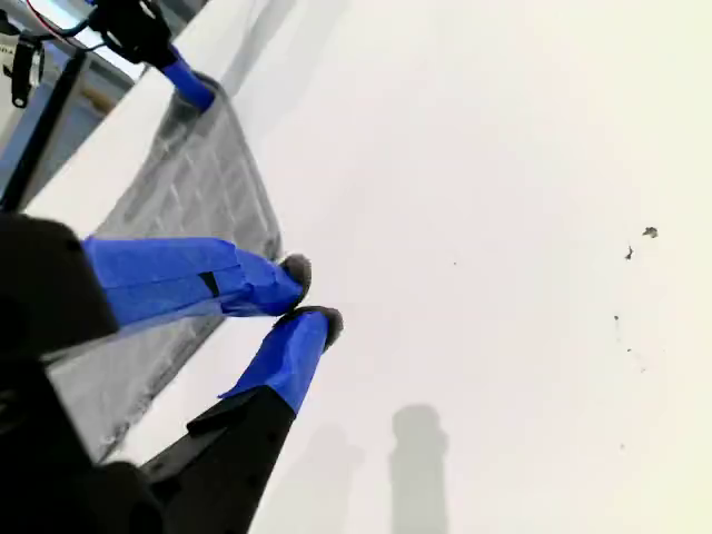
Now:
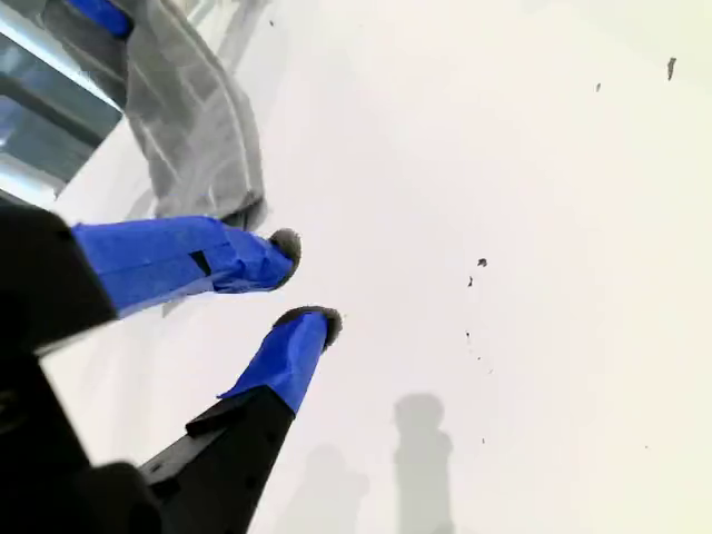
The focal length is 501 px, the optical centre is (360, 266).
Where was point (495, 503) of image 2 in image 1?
[616, 501]
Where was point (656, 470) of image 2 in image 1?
out of view
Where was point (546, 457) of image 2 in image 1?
[694, 467]
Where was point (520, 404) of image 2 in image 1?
[669, 396]
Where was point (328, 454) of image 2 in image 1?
[415, 393]
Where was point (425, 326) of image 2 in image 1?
[552, 275]
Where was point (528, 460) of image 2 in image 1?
[669, 464]
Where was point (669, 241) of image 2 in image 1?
out of view
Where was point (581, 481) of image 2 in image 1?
out of view
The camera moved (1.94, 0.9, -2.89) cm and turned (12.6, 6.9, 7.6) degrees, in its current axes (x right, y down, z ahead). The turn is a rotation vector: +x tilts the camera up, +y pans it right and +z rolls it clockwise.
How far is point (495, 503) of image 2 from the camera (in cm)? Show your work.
Match in image 1: (616, 501)
Lens distortion: small
Without the rotation = (616, 501) rotated by (-12.6, -6.9, -7.6) degrees = (609, 596)
Disparity in x = 609 − 495 = 114 px
Pixels from centre = 609 − 360 = 249 px
Depth = (focal length × move right − pixels from centre × move ahead) ÷ disparity = (501 × 1.94 − 249 × (-2.89)) ÷ 114 = (971.94 − (-719.61)) ÷ 114 = 1691.55 ÷ 114 = 14.8 cm
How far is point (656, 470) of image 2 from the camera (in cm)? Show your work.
Match in image 1: out of view, so can't triangulate
Depth by eye ≈ 12.8 cm
